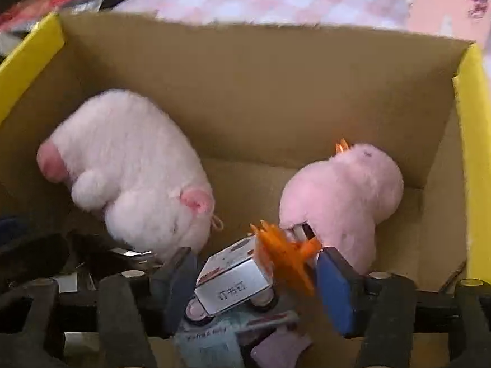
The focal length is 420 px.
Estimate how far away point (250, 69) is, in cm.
22.0
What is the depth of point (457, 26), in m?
0.328
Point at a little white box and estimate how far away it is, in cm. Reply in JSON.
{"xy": [234, 284], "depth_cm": 17.2}
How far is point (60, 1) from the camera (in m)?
0.427
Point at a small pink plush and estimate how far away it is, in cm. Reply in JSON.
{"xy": [340, 192], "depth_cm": 20.8}
